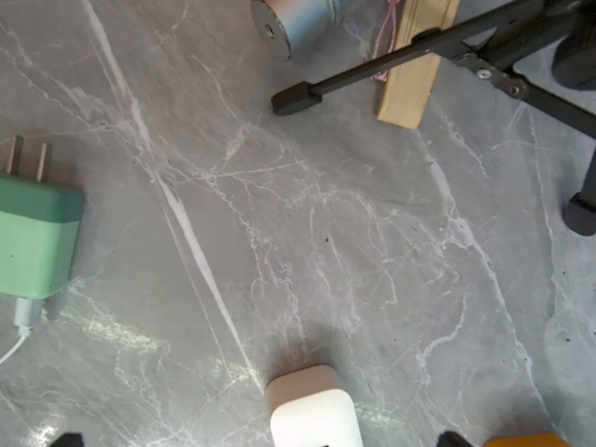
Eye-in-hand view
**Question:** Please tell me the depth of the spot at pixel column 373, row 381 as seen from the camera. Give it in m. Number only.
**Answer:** 0.195

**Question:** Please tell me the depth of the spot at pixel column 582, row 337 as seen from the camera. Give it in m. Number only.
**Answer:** 0.216

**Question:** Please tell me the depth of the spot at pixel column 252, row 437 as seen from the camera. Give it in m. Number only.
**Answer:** 0.184

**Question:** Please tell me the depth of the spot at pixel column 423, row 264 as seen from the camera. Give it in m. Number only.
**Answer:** 0.198

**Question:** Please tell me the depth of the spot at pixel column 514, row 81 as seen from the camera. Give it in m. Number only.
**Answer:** 0.176

